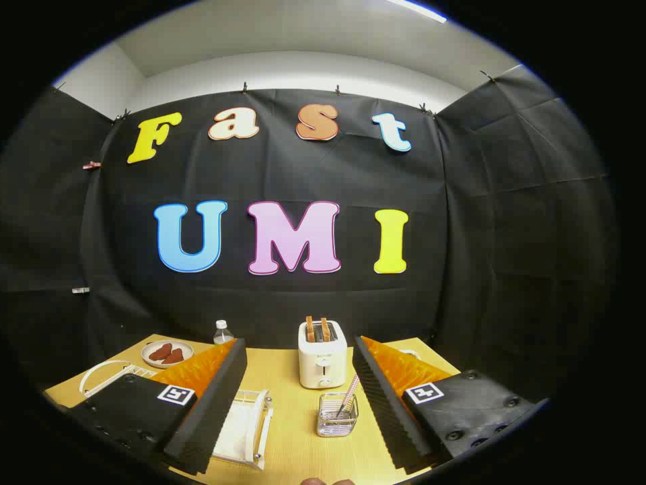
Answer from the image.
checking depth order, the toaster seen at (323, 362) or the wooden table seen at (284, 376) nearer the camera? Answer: the toaster
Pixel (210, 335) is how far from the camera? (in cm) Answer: 74.0 centimetres
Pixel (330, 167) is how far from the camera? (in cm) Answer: 88.9 centimetres
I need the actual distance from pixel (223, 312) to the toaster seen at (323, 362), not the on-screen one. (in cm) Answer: 49.6 centimetres
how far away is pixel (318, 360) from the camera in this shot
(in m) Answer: 0.454 metres
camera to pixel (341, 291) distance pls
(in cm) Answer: 85.6 centimetres
